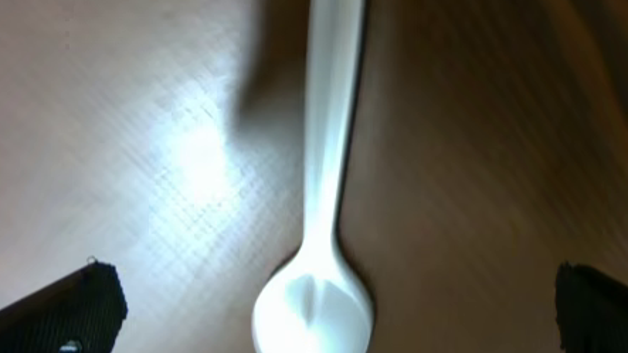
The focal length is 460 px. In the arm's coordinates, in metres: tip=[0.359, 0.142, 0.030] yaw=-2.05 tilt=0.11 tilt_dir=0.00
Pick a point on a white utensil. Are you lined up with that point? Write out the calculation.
White utensil: at (312, 316)
Going straight down, the gripper lands at: (337, 202)
Error right in the image ≈ -0.007 m
Error up in the image ≈ -0.041 m
Image right, in the arm's axes = (cos(yaw), sin(yaw)) = (cos(-2.05), sin(-2.05)) = (-0.461, -0.887)
Image up, in the arm's axes = (-sin(yaw), cos(yaw)) = (0.887, -0.461)
Move = error right × image right + error up × image up = -0.007 × (-0.461, -0.887) + (-0.041) × (0.887, -0.461) = (-0.033, 0.025) m
New position = tip + move = (0.359, 0.142) + (-0.033, 0.025) = (0.326, 0.167) m
Length of the move = √((-0.033)² + 0.025²) = 0.041 m
Lined up (within 0.02 m)? 0.041 ≥ 0.02, so no
